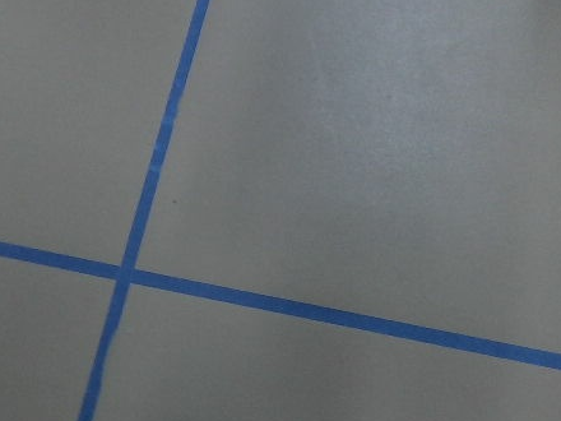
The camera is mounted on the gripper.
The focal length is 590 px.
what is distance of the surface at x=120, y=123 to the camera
Around 17.2 in.
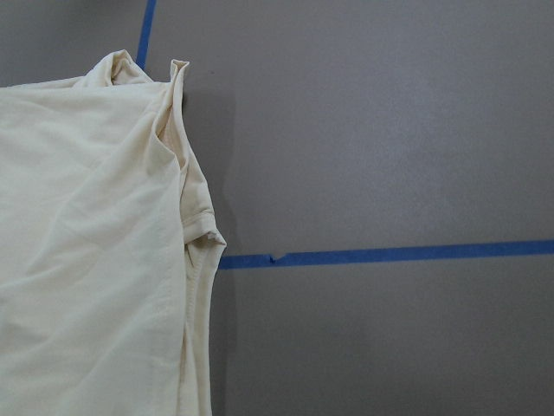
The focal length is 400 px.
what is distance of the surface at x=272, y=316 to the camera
Around 10.8 in.
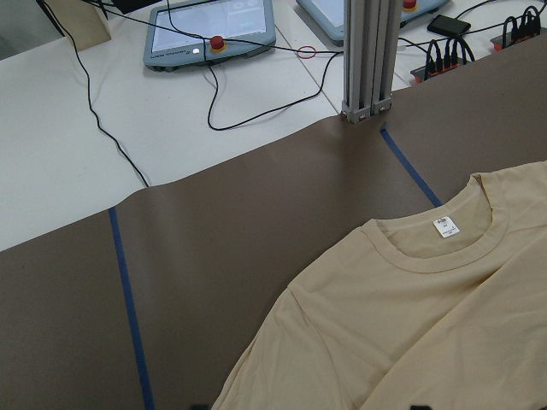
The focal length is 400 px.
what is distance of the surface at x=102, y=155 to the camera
Around 30.4 in.
